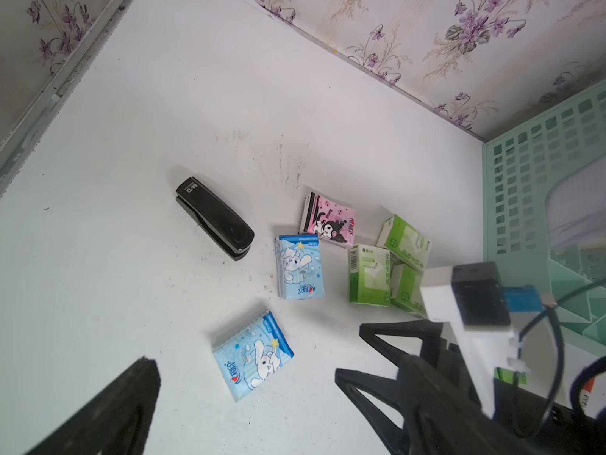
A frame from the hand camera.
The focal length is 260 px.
Q1. how far sideways is the pink pack at (328, 218) from the tool tip
A1. 6.5 centimeters to the right

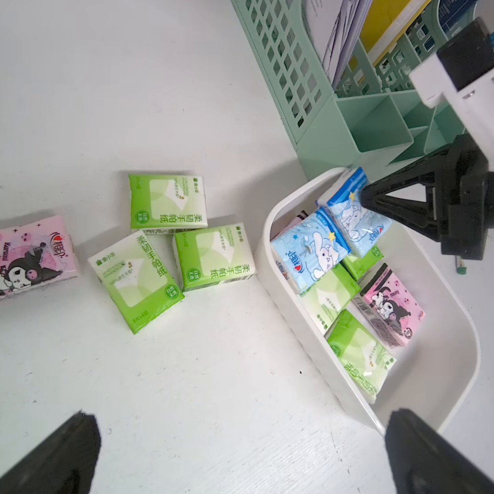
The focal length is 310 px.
Q2. how far sideways is the pink pack at (18, 258) from the tool tip
A2. 18.4 centimeters to the left

